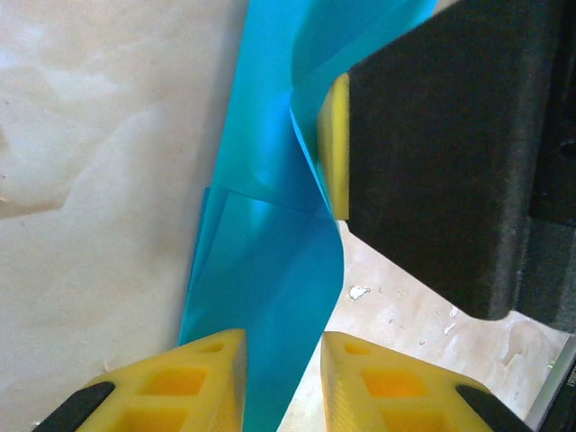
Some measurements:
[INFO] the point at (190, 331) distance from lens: 10 centimetres
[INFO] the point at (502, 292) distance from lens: 6 centimetres
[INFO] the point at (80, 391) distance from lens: 6 centimetres
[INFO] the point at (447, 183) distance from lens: 6 centimetres
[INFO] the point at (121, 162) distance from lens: 8 centimetres
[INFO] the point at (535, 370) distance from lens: 28 centimetres
